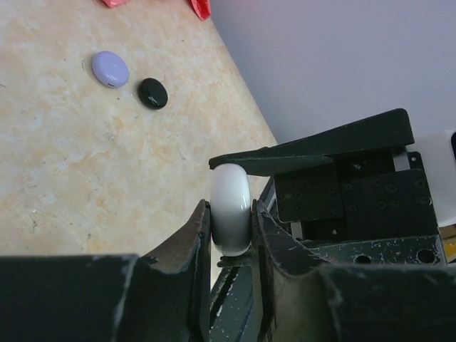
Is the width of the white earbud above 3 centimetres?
No
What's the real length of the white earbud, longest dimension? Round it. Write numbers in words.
Five centimetres
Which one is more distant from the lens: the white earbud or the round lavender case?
The round lavender case
